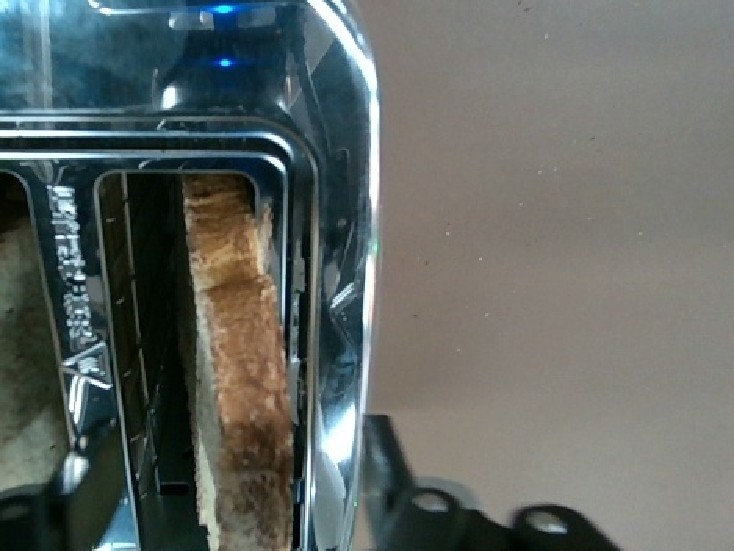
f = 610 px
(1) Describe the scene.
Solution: A shiny metal toaster seen from above holds bread in two slots, with two small blue lights glowing near the top. It sits on a plain greyish-brown surface dotted with small specks. Black gripper parts show along the bottom edge.
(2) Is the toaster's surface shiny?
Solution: Yes, it's shiny.
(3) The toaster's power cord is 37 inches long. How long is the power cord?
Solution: 37 inches
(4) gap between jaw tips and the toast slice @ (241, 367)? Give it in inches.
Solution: It measures 2.2 in.
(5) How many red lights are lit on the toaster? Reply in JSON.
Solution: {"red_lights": 0, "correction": "The two lit lights are blue, not red."}
